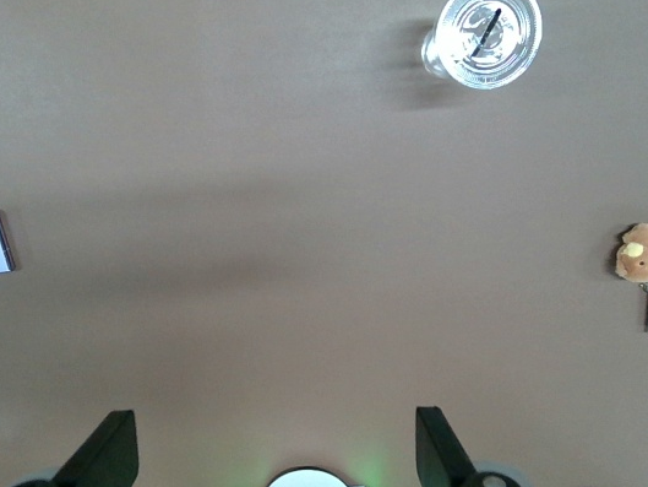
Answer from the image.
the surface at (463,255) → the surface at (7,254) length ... 24.0 inches.
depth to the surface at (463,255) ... 25.2 inches.
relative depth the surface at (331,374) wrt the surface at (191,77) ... 4.6 inches.
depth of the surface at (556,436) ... 28.5 inches.
